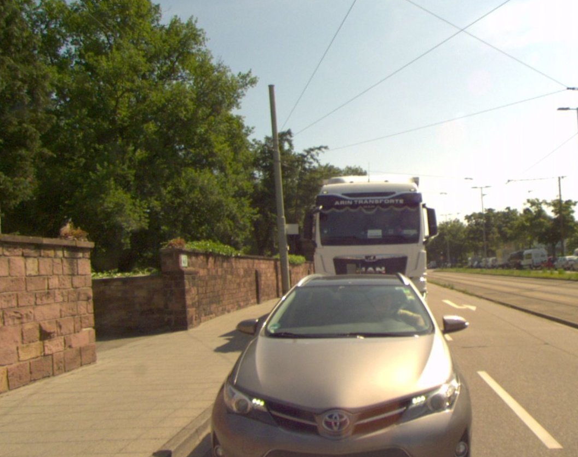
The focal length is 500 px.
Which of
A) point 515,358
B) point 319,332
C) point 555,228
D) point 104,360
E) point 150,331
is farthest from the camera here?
point 555,228

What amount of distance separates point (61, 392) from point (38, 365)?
501 mm

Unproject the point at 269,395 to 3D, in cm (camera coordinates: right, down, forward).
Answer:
(-10, 108, 321)

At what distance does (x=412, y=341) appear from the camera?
4606 millimetres

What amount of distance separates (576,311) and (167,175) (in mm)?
25358

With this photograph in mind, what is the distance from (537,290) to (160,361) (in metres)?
19.1

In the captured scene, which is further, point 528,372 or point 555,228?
point 555,228

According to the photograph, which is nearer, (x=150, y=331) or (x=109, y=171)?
(x=150, y=331)

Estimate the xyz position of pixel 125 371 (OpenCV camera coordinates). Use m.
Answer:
(-2.56, 2.37, 8.59)

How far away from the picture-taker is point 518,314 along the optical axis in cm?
1421

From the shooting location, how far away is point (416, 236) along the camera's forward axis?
10.2 meters

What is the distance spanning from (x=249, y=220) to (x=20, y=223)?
484 inches

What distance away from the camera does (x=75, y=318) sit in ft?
27.4

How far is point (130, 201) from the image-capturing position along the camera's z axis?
2566 centimetres

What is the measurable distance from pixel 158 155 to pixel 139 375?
28534mm

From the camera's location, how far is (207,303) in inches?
590

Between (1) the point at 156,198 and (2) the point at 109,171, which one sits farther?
(1) the point at 156,198

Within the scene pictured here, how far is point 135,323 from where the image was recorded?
13710mm

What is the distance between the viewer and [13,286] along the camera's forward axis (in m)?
7.13

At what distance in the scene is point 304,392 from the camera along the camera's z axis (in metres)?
3.17

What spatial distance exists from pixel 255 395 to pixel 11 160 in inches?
625

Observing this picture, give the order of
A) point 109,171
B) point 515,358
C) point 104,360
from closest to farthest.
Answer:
1. point 515,358
2. point 104,360
3. point 109,171

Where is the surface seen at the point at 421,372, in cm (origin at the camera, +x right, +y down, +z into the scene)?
(93, 99, 326)
